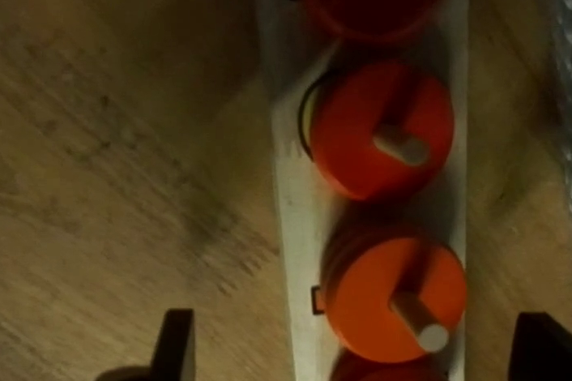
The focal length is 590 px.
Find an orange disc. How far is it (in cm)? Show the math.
Location: (390, 98)
Edges: (310, 140), (453, 120)
Apparent size = √((453 - 310)² + (140 - 120)²) = 144 px
Physical size ≈ 3.6 cm
Distance = focal length · physical size / apparent size = 590 · 3.6 / 144 = 14.8 cm
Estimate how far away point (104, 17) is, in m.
0.153
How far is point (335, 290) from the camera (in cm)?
15.2
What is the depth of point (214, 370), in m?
0.188
